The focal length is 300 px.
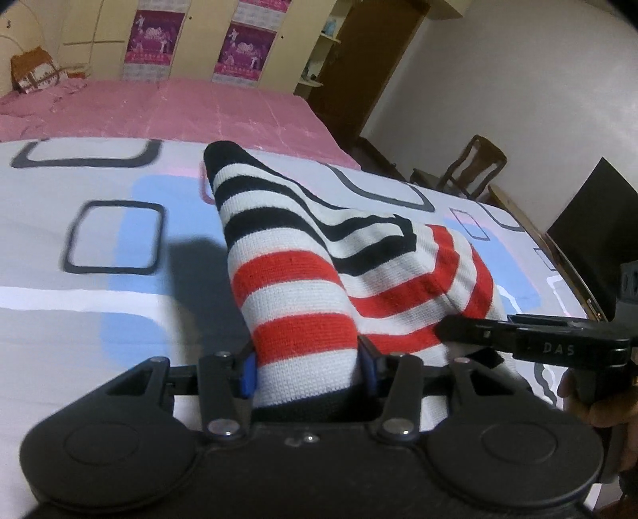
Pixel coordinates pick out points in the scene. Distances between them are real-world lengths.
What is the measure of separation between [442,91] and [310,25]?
4.880 ft

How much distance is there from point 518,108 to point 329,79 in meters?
1.932

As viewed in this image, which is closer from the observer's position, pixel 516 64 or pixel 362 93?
pixel 516 64

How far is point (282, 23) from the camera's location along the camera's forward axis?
1743 mm

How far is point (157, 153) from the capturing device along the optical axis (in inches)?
14.75

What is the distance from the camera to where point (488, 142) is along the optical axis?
2043mm

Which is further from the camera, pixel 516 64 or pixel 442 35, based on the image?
pixel 442 35

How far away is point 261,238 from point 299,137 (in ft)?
4.209

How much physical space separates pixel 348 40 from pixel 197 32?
1589 mm

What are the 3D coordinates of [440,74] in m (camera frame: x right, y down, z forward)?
(1.319, -2.084, 2.412)

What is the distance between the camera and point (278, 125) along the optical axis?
4.238 ft

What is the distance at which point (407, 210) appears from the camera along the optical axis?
1.849ft

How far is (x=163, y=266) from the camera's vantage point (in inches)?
9.96

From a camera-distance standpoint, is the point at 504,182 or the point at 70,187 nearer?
the point at 70,187

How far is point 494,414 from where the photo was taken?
0.058m

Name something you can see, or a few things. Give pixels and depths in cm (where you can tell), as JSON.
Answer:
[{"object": "bed sheet", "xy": [60, 319]}, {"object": "wooden chair", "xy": [475, 164], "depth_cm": 217.8}, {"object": "pink bedspread", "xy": [180, 108], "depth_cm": 108.1}]

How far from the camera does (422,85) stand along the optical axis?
8.684 ft

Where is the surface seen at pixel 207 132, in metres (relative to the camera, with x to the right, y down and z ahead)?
(-0.417, -0.544, 1.005)
